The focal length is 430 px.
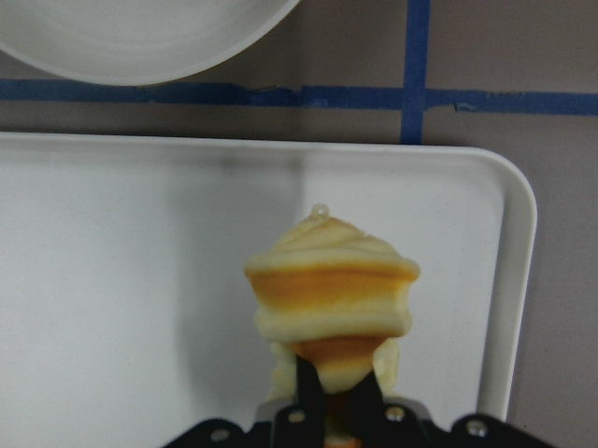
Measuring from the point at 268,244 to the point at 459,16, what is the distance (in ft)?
0.448

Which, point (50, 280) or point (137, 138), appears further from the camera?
point (50, 280)

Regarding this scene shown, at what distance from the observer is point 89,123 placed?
212 mm

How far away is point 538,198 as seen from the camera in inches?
8.19

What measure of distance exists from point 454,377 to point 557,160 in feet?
0.398

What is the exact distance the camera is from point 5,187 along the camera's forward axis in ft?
0.723

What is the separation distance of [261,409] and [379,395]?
35mm

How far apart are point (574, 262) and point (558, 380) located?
0.066 m

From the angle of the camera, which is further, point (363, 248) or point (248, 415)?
point (248, 415)

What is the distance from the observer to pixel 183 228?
0.220 metres

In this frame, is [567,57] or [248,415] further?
[248,415]

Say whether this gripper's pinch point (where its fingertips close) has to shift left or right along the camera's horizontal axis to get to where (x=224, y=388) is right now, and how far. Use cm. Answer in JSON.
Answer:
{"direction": "left", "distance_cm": 5.4}

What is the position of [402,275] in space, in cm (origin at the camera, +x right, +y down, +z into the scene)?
(3.3, 1.7, 14.3)

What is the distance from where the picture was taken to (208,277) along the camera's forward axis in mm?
226

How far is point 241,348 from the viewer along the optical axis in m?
0.234

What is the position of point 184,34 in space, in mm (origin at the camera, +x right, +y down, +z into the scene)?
(-52, -85, 193)

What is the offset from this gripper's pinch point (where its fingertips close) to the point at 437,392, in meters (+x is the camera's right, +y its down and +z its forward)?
(0.062, 0.033, 0.073)

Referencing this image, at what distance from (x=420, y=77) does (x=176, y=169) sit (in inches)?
4.87

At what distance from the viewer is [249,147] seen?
8.08 inches

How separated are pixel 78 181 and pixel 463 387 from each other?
227mm

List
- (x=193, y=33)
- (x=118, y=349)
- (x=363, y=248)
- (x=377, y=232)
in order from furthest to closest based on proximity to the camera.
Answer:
(x=118, y=349) > (x=377, y=232) > (x=193, y=33) > (x=363, y=248)

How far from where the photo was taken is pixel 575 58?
19.3cm

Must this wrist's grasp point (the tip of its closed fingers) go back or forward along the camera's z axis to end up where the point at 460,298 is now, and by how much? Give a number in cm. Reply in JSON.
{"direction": "forward", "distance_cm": 6.0}

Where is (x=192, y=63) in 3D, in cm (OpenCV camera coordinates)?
(-4.4, -6.5, 17.6)

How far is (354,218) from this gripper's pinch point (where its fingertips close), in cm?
8.2

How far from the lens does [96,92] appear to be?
209 millimetres

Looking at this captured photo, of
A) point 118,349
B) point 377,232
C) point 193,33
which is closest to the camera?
point 193,33
